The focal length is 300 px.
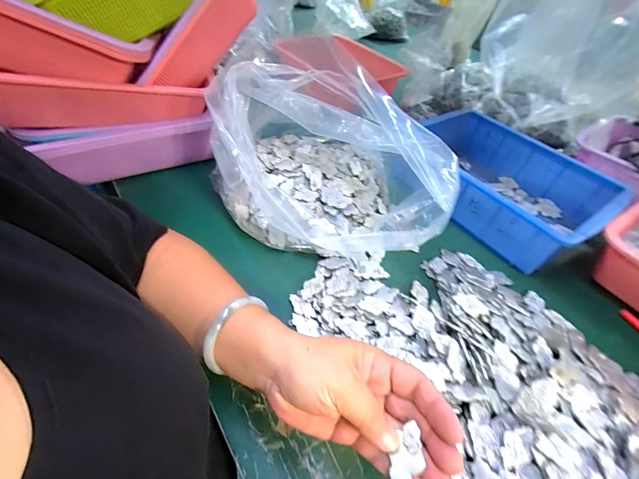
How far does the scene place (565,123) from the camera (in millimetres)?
610

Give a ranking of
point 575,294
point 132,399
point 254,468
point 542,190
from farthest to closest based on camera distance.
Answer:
point 542,190 → point 575,294 → point 254,468 → point 132,399

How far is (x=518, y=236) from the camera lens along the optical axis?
40.7cm

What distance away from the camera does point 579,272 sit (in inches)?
16.71

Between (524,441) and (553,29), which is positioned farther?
(553,29)

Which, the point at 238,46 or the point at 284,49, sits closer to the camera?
the point at 238,46

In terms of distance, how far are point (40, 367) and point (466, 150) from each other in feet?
2.292

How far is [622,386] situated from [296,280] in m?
0.362

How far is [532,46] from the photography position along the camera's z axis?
0.630m

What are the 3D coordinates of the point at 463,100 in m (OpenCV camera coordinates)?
(0.302, -0.292, 0.633)

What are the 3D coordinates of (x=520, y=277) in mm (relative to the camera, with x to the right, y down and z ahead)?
(278, 53, 419)

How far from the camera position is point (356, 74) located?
14.03 inches

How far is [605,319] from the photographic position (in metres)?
0.385

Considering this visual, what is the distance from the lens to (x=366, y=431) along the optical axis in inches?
7.61

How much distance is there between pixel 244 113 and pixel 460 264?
0.345 metres

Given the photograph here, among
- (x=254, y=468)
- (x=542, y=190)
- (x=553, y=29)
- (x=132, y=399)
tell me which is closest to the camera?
(x=132, y=399)

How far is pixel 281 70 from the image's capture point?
1.274 feet

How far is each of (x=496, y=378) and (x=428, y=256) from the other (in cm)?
17.2

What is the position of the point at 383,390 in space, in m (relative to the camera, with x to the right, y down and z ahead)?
(0.045, 0.107, 0.214)

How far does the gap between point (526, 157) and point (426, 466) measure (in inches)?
21.01

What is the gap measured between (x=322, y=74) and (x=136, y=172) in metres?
0.335

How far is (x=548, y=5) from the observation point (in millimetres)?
572

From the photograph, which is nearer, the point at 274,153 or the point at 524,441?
the point at 524,441
